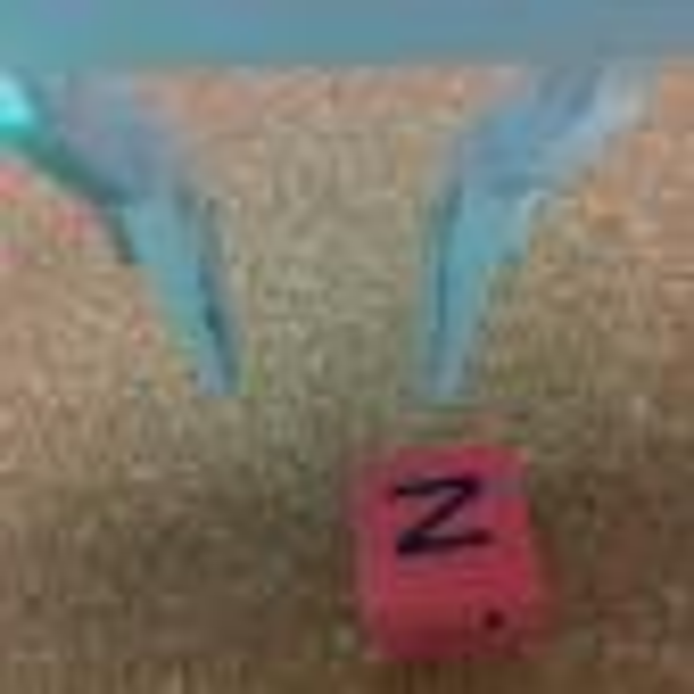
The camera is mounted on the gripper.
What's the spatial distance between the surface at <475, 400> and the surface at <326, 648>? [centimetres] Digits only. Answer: 7.5
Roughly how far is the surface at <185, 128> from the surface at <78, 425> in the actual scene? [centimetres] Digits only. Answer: 12.3
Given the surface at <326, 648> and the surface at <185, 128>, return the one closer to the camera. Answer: surface at <326, 648>
